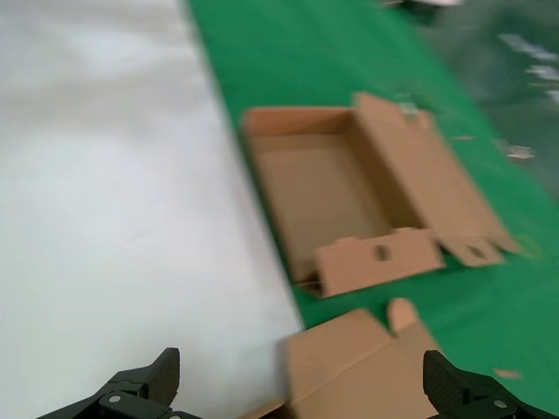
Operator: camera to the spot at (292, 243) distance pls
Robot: 0.38 m.
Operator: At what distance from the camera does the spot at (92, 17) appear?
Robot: 0.53 m.
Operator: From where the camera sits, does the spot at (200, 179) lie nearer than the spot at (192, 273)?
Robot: Nope.
